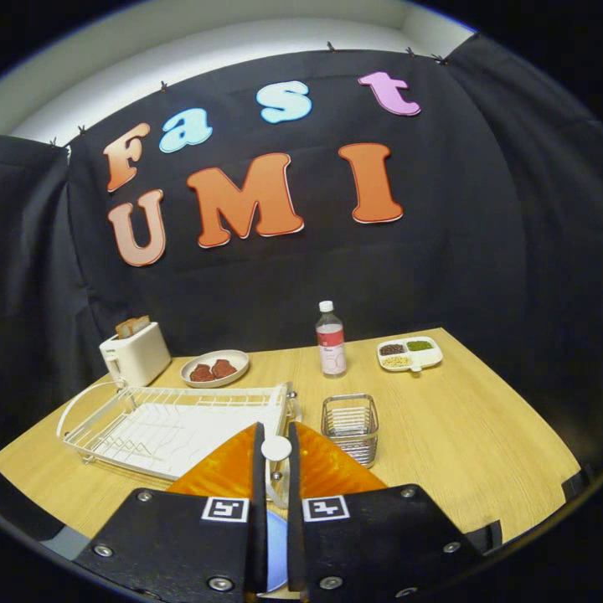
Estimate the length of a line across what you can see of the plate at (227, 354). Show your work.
Physical size ≈ 19.0 cm
Edges: (180, 376), (249, 362)
Size in pixels = √((249 - 180)² + (376 - 362)²) = 70 px
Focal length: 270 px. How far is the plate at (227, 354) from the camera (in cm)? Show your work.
Depth = focal length · physical size / size in pixels = 270 · 19.0 / 70 = 73.3 cm
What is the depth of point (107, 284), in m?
0.952
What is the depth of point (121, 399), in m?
0.497
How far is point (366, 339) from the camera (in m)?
0.826
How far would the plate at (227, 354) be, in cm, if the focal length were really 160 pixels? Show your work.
Depth = focal length · physical size / size in pixels = 160 · 19.0 / 70 = 43.4 cm
